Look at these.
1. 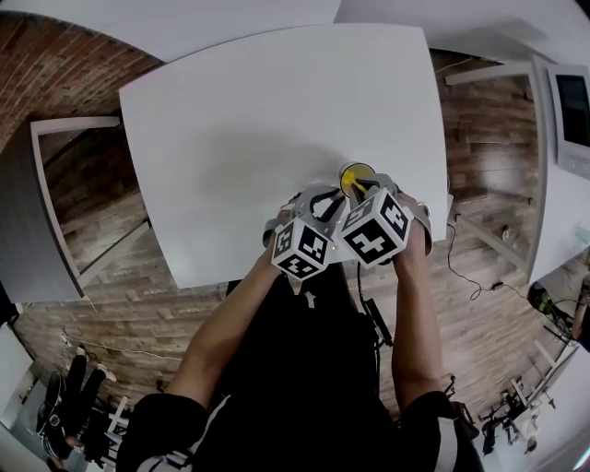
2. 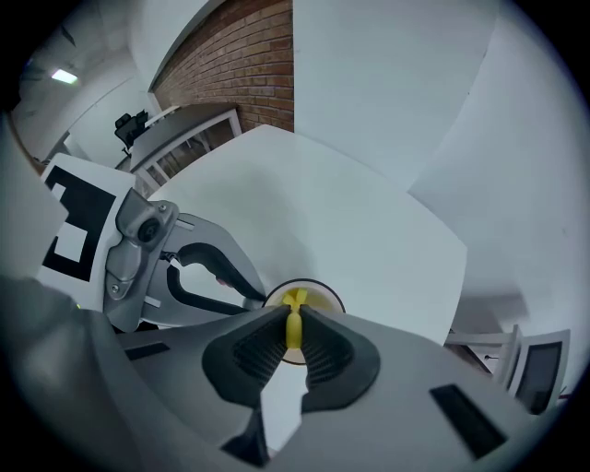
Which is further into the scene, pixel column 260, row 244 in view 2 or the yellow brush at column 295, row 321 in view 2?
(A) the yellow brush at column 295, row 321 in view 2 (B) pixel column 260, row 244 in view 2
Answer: (B) pixel column 260, row 244 in view 2
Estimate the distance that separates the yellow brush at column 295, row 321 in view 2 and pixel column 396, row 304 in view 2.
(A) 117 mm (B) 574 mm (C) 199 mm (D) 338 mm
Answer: (C) 199 mm
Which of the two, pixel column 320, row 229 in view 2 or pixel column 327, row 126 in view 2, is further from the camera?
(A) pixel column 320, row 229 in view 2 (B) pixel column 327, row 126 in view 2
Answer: (B) pixel column 327, row 126 in view 2
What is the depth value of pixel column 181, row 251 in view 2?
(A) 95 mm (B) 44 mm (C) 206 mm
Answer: (A) 95 mm
